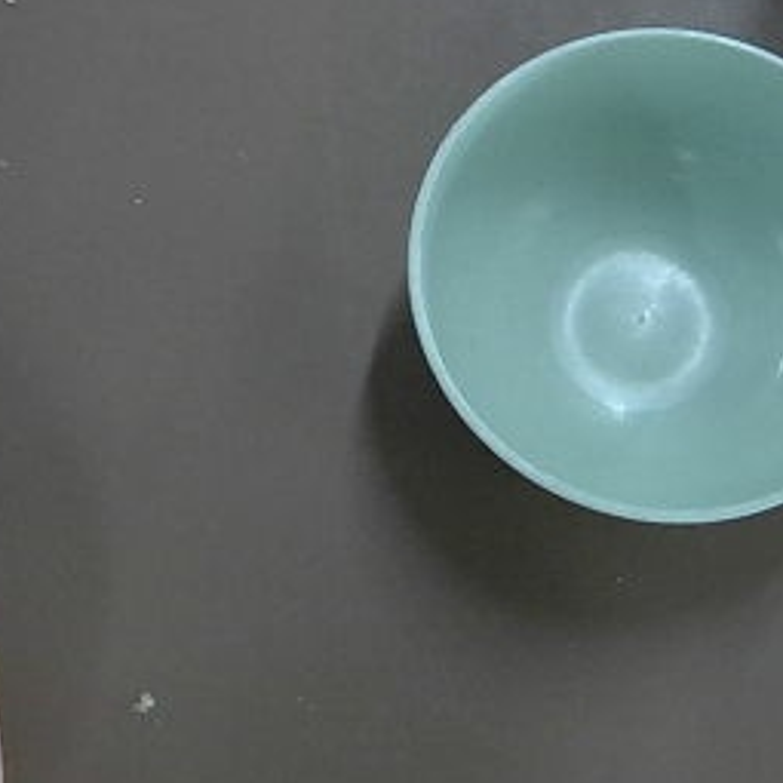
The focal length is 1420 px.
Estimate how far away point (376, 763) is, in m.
0.38
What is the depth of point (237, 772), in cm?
38.3
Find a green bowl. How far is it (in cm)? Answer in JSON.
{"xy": [673, 256], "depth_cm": 41.6}
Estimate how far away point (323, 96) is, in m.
0.44
